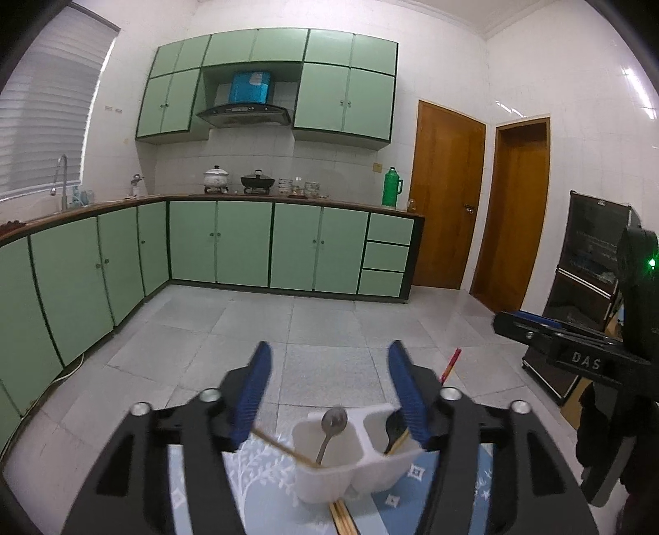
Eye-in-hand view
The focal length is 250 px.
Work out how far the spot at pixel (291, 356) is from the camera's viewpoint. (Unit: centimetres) It's 132.7cm away.
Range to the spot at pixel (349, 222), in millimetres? Roughly 1875mm from the viewpoint.
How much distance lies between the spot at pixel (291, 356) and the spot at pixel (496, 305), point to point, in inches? Roughly 86.2in in a straight line.
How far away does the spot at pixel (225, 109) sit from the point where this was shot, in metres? The depth is 1.557m.
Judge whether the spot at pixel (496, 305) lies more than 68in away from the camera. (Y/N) Y
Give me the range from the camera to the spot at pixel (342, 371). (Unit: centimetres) I'd say 125.2cm.
